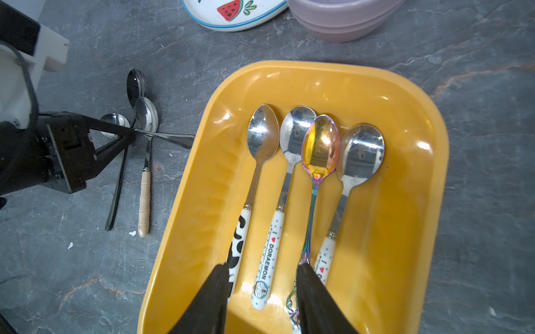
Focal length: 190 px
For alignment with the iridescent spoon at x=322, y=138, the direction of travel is right.
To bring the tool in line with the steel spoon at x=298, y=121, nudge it right.
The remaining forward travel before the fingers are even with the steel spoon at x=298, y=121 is 11cm.
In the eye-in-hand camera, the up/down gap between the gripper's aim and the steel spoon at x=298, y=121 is 4cm up.
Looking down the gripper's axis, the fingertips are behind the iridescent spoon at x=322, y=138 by 10cm.
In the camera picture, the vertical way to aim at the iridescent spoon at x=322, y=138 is up.
